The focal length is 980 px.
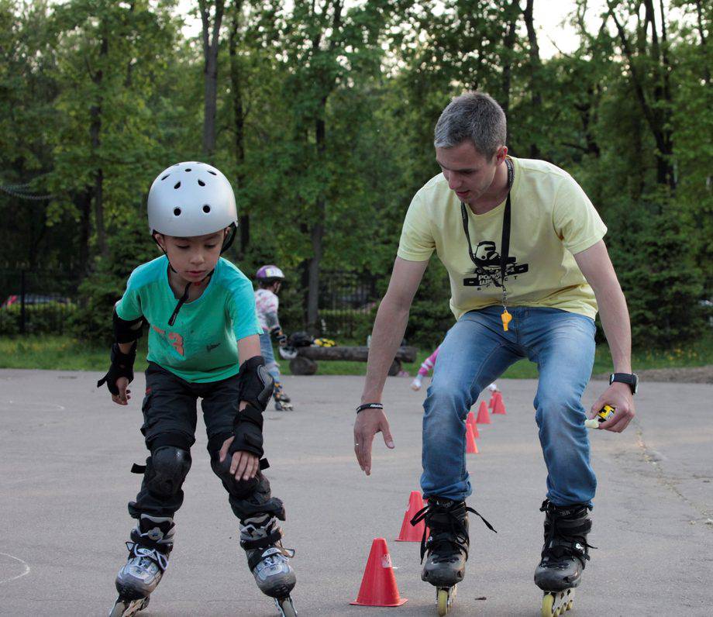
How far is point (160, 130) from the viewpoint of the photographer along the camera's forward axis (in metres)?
30.8

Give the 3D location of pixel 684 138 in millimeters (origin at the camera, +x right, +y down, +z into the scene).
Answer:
(8490, -4400, 25266)

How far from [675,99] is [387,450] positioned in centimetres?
2155

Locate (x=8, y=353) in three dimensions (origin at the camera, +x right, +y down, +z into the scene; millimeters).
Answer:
(-7084, 924, 19906)

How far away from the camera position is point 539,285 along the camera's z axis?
12.8ft

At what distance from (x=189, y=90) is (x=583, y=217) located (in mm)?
27736

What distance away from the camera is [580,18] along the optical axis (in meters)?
27.6

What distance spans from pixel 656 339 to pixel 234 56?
15.4m

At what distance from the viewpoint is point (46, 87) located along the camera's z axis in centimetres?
3531

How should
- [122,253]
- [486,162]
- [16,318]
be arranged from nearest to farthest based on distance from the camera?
[486,162]
[122,253]
[16,318]

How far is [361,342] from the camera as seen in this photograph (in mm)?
24219

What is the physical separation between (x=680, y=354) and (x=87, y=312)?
12.3m

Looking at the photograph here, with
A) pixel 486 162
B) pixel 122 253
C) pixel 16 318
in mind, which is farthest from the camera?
pixel 16 318

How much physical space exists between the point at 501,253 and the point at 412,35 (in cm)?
2255

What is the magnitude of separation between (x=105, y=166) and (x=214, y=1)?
5.21 m

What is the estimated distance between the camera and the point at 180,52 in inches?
1284

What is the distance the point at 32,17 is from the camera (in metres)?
33.4

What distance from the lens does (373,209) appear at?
95.6 feet

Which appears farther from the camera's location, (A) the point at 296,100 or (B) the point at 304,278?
(B) the point at 304,278

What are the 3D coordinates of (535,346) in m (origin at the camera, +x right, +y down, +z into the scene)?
(0.71, 0.15, 3.88)

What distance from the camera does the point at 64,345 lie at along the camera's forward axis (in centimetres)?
2134

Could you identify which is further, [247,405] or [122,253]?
[122,253]
